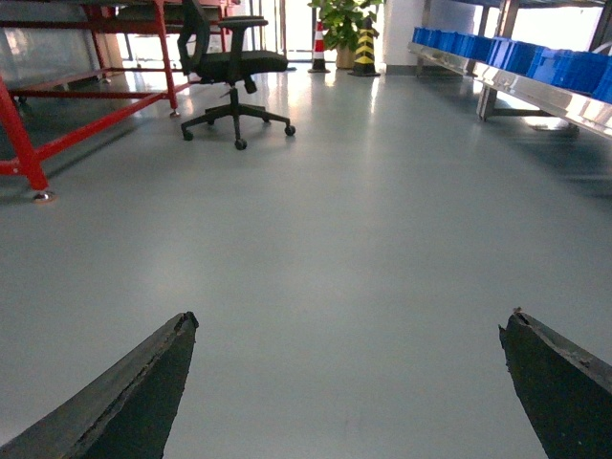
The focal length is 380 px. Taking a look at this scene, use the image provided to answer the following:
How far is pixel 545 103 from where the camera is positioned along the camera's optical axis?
1649 millimetres

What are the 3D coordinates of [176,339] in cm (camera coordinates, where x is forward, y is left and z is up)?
(9.0, 3.2, -2.4)

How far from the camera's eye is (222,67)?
1.936 metres

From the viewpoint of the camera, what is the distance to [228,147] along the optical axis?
6.798 feet

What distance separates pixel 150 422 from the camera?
8.1cm

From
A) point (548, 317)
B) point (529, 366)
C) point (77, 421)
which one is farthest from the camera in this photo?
point (548, 317)

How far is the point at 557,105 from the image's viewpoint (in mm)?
1568

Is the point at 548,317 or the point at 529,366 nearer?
the point at 529,366

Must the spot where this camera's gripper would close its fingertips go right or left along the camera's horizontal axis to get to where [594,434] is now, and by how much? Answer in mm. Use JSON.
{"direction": "right", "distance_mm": 44}

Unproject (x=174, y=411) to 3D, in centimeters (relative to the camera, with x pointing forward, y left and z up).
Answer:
(9.1, 3.3, -4.2)

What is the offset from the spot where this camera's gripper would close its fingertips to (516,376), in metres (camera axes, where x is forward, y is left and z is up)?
(-0.008, -0.042, -0.011)

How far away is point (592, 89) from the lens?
1561 millimetres

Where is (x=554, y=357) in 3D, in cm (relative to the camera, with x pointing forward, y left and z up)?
(7.9, -5.1, -2.5)

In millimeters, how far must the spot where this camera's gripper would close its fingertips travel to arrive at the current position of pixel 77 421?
61

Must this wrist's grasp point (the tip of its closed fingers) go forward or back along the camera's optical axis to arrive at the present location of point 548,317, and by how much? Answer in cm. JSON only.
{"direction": "forward", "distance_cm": 83.4}

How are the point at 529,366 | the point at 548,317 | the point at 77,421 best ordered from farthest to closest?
the point at 548,317
the point at 529,366
the point at 77,421

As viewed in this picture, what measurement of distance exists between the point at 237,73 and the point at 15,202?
113.4cm

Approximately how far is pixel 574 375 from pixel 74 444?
0.298ft

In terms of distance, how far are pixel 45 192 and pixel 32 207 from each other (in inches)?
3.03

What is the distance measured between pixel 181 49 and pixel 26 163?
0.983 m

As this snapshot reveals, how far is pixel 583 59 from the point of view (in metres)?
1.524

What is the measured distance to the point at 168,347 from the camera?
86 millimetres

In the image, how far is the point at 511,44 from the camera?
198.9 cm

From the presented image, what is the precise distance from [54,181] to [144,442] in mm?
1959

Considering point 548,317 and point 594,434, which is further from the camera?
point 548,317
